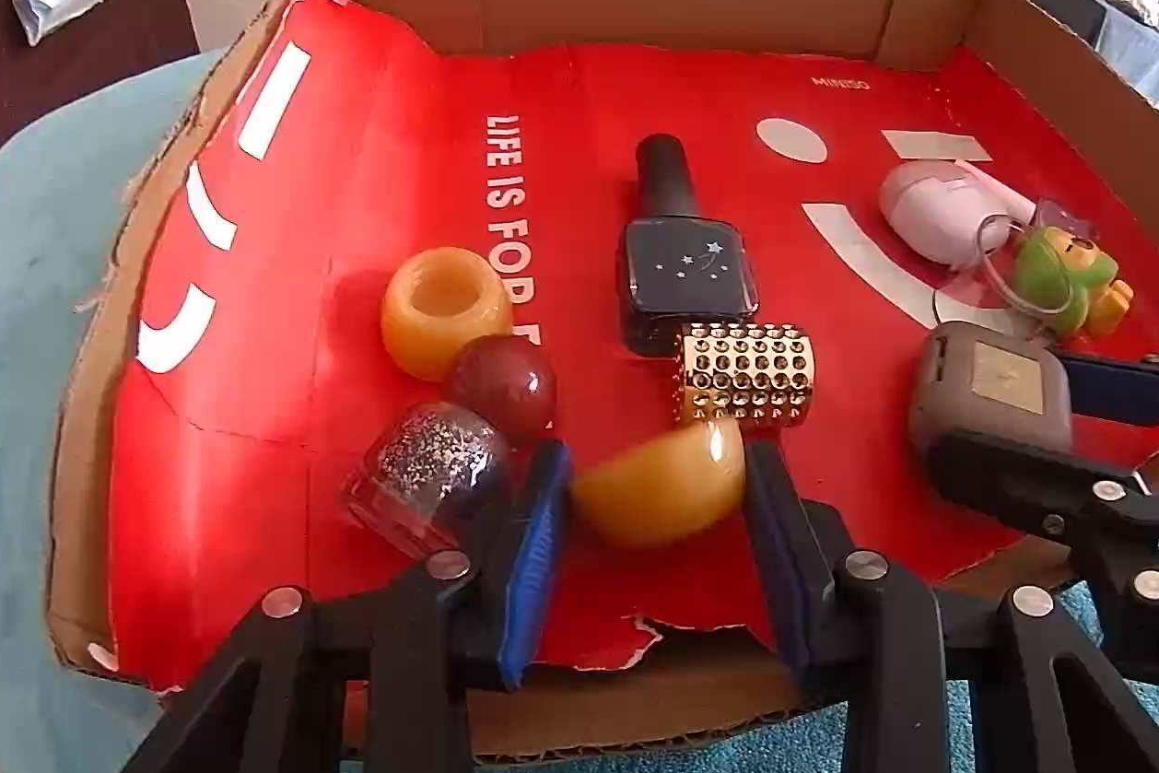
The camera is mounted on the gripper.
In the camera image, which way does the gripper travel when it goes straight from the red ball over to the studded gold cylinder at (752, 374): left or right?
Answer:
right
To swap the places of the glitter jar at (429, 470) and the studded gold cylinder at (752, 374), which way in the image must the studded gold cylinder at (752, 374) move, right or left?
Answer:
left
